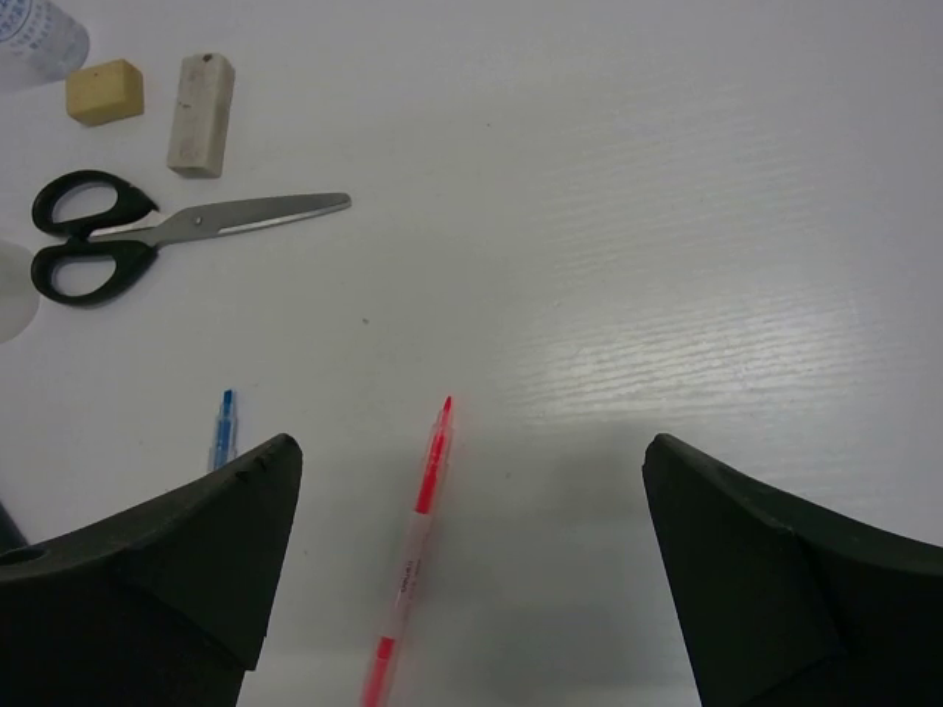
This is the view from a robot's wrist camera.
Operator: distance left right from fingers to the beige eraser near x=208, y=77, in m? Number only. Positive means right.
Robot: -0.117
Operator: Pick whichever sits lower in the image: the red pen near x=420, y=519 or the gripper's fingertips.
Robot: the red pen near x=420, y=519
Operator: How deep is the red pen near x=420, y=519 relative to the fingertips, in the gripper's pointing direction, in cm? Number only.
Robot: 2.0
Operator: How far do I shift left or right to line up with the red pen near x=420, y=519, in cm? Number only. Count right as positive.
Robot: -2.0
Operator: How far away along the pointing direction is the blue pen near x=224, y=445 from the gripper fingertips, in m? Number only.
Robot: 0.054
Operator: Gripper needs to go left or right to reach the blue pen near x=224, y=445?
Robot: left
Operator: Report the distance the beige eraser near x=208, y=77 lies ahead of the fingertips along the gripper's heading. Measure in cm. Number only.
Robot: 18.4
